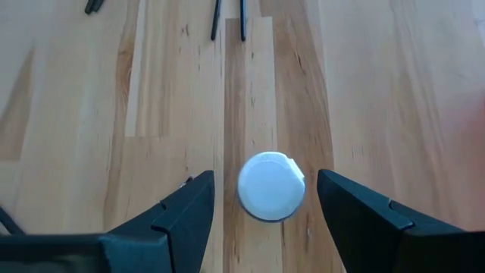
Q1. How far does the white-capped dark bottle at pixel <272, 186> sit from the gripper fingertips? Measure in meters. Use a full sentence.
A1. The Euclidean distance from the gripper fingertips to the white-capped dark bottle at pixel <272, 186> is 0.012 m.

